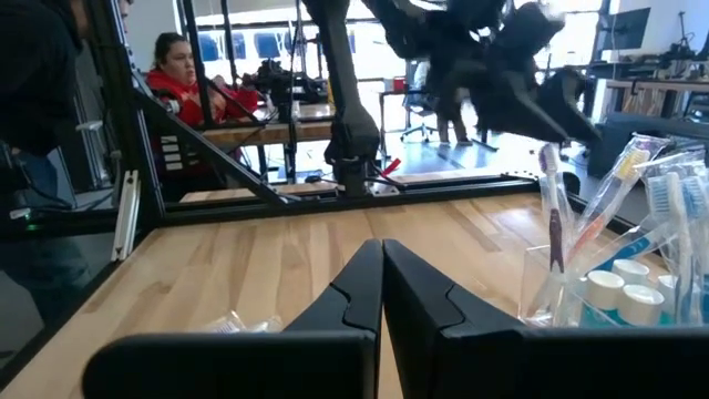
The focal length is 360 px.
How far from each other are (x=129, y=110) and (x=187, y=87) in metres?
1.271

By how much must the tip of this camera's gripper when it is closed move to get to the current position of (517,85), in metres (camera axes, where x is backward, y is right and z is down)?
(-0.244, 0.152, -0.127)

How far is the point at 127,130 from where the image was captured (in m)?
0.569

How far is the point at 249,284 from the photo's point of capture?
1.479ft

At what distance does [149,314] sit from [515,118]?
444 mm

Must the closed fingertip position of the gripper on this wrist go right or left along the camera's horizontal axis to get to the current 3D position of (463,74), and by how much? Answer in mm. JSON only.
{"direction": "right", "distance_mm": 105}

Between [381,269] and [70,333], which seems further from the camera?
[70,333]

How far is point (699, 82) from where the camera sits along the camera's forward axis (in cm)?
260.8

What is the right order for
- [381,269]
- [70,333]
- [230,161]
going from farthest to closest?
[230,161], [70,333], [381,269]

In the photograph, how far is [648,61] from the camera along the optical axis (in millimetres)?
3163

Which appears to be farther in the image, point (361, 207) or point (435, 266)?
point (361, 207)

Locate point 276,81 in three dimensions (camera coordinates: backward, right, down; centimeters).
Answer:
(-170.8, -36.3, -54.4)

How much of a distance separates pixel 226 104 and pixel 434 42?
158.1cm

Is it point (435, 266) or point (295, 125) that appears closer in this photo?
point (435, 266)

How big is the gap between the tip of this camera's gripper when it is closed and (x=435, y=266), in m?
0.379

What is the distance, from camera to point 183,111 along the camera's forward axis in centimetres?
159.8

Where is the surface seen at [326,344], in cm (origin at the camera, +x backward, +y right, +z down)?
(-3.4, -0.3, 1.4)

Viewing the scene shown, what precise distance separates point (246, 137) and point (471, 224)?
4.089 feet

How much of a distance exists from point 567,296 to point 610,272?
0.038 meters

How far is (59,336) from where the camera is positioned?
373mm

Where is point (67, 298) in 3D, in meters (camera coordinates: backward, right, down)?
(-0.451, -0.362, 0.130)

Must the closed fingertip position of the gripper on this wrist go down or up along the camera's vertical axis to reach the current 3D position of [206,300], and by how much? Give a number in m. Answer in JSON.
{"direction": "down", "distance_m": 0.104}

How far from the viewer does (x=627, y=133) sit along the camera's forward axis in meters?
2.814

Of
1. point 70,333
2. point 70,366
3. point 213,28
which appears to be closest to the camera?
point 70,366

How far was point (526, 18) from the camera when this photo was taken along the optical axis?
1.104 feet

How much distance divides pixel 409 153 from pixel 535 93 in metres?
3.685

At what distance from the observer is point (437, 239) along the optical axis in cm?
53.5
